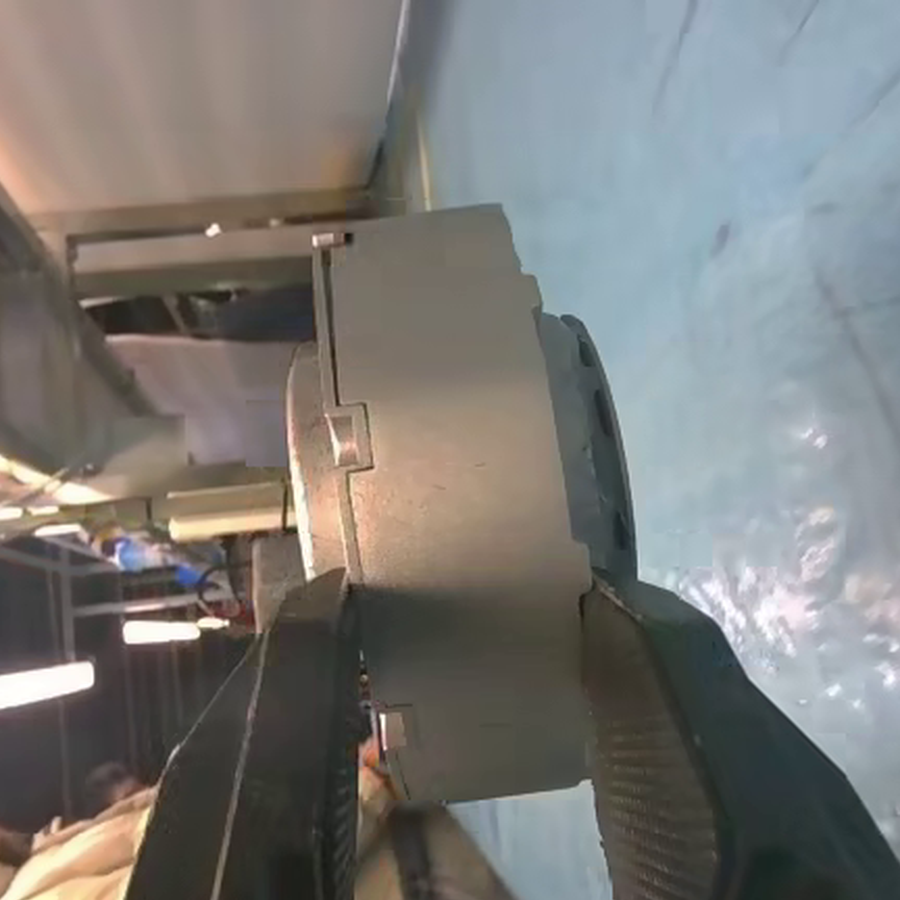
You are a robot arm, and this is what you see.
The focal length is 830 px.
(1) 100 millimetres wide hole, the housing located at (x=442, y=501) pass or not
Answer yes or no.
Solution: Yes.
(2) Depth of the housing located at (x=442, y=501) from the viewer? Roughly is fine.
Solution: Around 9 centimetres.
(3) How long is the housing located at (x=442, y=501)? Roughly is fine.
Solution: Around 7 centimetres.
